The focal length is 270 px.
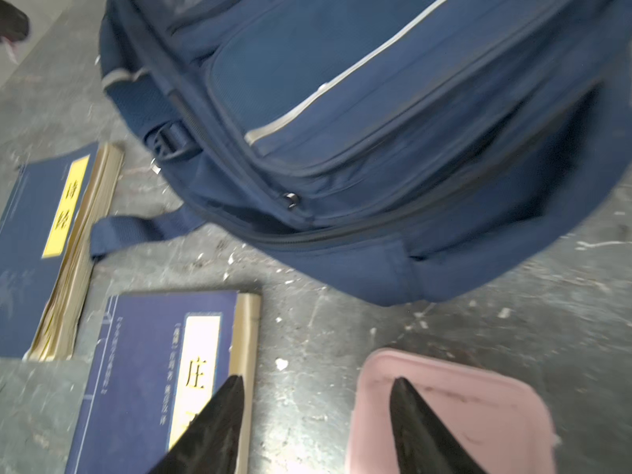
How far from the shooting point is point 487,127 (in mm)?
132

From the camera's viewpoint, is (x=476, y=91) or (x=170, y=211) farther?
(x=170, y=211)

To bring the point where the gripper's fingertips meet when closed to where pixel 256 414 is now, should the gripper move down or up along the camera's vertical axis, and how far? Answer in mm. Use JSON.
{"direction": "down", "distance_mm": 59}

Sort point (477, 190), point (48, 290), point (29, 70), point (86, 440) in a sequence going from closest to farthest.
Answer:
point (477, 190)
point (86, 440)
point (48, 290)
point (29, 70)

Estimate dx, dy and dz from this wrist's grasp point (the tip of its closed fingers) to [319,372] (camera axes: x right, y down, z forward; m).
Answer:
(0.003, 0.033, 0.080)

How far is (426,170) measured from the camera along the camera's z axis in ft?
0.45

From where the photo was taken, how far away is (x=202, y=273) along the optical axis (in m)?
0.22

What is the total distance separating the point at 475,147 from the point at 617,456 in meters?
0.16

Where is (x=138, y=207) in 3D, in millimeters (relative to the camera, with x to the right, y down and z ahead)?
(-168, -26, 253)

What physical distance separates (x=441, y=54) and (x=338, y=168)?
0.271 feet

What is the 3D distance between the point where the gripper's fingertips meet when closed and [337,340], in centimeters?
8.6

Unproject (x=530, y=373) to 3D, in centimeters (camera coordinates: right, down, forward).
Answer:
(12.2, 7.2, 14.9)

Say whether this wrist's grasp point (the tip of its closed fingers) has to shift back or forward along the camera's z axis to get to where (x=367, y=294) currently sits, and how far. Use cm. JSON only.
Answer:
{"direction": "forward", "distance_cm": 6.1}

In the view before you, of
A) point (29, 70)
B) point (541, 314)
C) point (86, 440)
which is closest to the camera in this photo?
point (541, 314)

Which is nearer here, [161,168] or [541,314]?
[541,314]

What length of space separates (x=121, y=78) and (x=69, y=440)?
271 mm

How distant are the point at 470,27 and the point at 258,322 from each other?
0.21m

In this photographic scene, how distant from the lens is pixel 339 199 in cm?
14.6

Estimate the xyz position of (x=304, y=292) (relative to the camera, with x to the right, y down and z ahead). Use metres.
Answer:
(-0.008, 0.038, 0.192)

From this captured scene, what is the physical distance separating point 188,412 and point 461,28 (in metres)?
0.27

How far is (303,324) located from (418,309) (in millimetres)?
78

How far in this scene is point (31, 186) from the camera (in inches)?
11.16

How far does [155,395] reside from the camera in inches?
7.14

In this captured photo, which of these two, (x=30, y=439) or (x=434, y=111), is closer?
(x=434, y=111)

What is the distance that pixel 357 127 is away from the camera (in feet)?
0.49

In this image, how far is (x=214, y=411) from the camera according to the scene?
0.07 m

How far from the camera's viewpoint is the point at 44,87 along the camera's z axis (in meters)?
0.36
